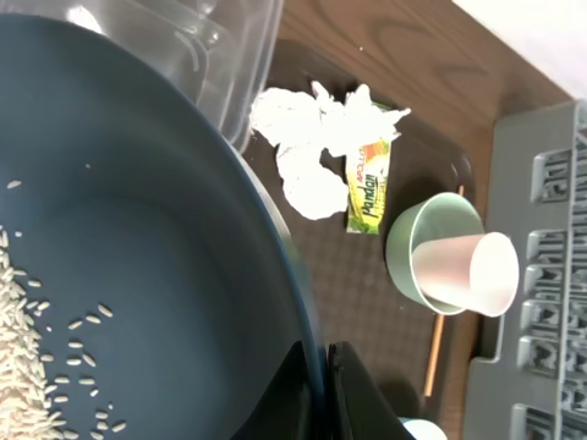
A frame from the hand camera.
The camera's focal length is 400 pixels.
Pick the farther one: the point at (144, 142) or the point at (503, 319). point at (503, 319)
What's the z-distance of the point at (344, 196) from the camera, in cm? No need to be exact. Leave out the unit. 36
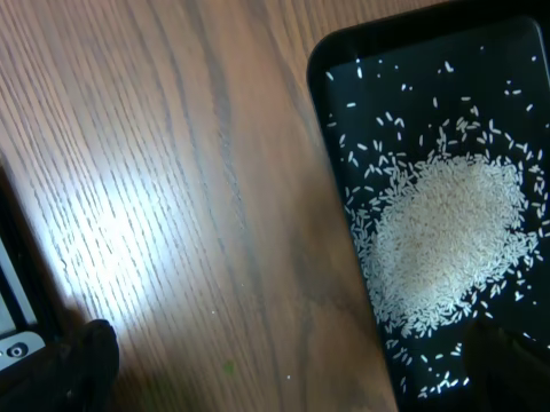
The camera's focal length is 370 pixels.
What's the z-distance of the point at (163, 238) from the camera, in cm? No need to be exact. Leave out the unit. 25
